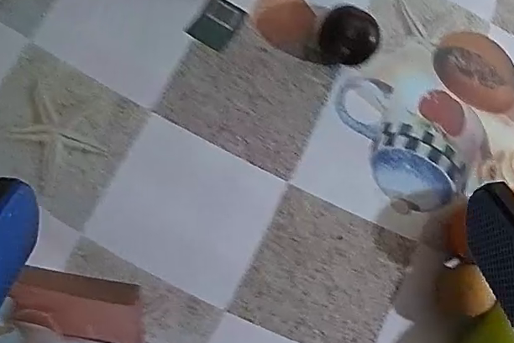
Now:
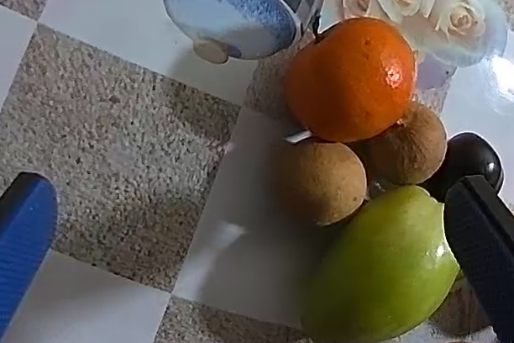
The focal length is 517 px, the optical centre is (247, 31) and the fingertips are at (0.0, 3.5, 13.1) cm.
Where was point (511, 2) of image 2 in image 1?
out of view
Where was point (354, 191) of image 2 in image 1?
[484, 298]
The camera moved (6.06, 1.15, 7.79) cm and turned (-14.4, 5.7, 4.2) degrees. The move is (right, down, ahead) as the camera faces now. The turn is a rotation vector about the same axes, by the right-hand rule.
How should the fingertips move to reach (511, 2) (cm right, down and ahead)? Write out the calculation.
Match in image 1: out of view, so can't triangulate
Estimated depth ≈ 17.8 cm
Right of the camera ≈ 10.1 cm
Down from the camera ≈ -1.1 cm
Offset = (right, down, depth) - fingertips = (10.1, -1.1, 17.8) - (0.0, 3.5, 13.1) = (10.1, -4.6, 4.7) cm
Between the fingers? no
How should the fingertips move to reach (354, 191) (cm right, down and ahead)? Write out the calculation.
Match in image 1: (484, 298)
Lens distortion: too large to triangulate
Estimated depth ≈ 13.4 cm
Right of the camera ≈ 2.9 cm
Down from the camera ≈ 4.4 cm
Offset = (right, down, depth) - fingertips = (2.9, 4.4, 13.4) - (0.0, 3.5, 13.1) = (2.9, 0.9, 0.3) cm
Between the fingers? maybe
